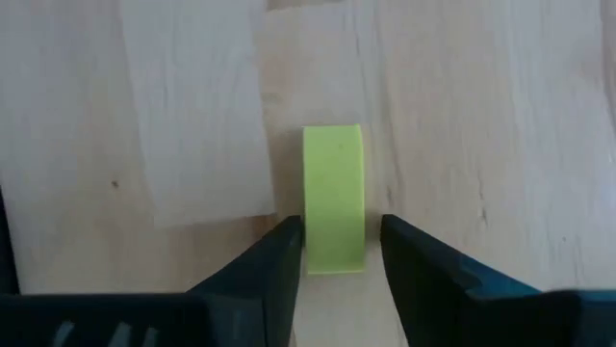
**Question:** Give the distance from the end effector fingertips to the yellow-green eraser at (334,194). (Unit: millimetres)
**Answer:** The fingertips are 21 millimetres from the yellow-green eraser at (334,194).

